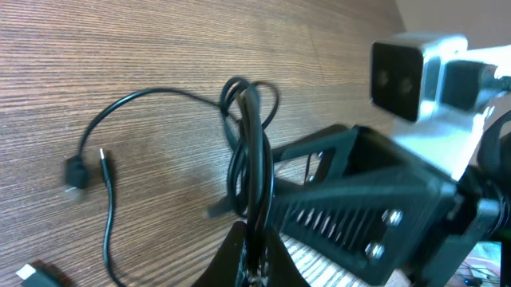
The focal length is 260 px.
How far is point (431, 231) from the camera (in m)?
0.130
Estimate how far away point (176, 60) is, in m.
0.244
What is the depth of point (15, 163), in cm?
15.7
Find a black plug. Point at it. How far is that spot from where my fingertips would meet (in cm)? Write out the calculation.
Where the fingertips would meet: at (253, 235), depth ≈ 9.5 cm
Black plug: at (77, 172), depth ≈ 17.1 cm
Forward = object depth − fingertip depth = 17.1 − 9.5 = 7.6 cm
Right of the fingertips ≈ -11.9 cm
Down from the fingertips ≈ -1.5 cm
Total distance = √(forward² + right² + down²) = √(7.6² + (-11.9)² + (-1.5)²) = 14.2 cm
